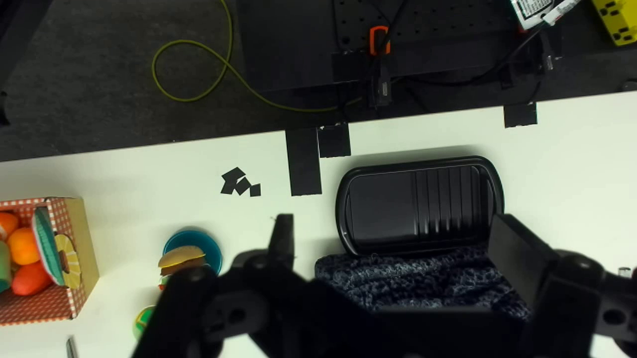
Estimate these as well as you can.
Depth-wise, the spot at (595, 298) or the spot at (509, 144): which comes first?
spot at (595, 298)
Of the spot at (276, 22) and the spot at (407, 342), which lies nearer to the camera?
spot at (407, 342)
Distance of the spot at (521, 181) from the lens? (in cm) Roughly is fine. Leave out the unit.
59
How far from the camera would you say the spot at (347, 251) is? (in cm) Roughly is fine. Leave out the unit.
60
Tell me how far into the scene the spot at (357, 295) sits, measured from the camera. (in cm) Roughly is fine. Leave out the unit.
55
How far apart, point to point, are the spot at (276, 22) and the spot at (595, 298)? (in cm) Roughly is fine. Leave out the unit.
53
What's the distance between the spot at (407, 342) and the spot at (509, 144)? (in cm) Roughly is fine. Leave out the unit.
59
